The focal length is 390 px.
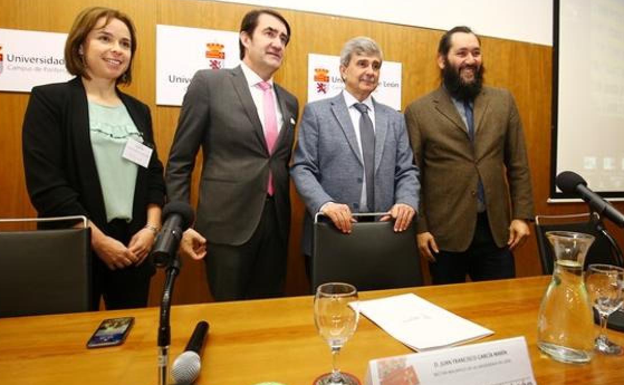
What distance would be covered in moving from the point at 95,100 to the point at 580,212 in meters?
3.62

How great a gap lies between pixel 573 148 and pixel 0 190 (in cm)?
411

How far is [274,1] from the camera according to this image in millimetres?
2499

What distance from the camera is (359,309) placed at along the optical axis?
109 cm

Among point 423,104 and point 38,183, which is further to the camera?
point 423,104

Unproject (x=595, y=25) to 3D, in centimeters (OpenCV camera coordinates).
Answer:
(241, -142, 324)

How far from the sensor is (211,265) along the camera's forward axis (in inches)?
73.4

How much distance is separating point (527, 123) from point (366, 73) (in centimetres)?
186

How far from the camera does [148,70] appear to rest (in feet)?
7.42

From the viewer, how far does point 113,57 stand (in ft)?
5.23

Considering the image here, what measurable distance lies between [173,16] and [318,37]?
0.91 meters

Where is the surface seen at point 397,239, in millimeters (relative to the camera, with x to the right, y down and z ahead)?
(328, 179, 1487)

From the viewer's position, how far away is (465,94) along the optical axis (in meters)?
2.18

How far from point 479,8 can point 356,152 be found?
6.57 feet

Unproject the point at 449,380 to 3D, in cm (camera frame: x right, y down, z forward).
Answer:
(23, 31, 64)

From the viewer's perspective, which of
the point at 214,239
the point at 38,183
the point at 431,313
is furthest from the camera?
the point at 214,239

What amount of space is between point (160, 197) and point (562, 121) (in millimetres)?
3210

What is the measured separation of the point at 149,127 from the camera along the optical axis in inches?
68.7

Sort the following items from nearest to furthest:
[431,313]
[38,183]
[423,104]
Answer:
[431,313] → [38,183] → [423,104]

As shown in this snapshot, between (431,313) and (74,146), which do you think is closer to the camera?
(431,313)

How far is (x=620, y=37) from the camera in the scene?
3.34 meters

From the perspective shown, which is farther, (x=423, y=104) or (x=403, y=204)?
(x=423, y=104)

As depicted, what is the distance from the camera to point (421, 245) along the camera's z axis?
204 cm
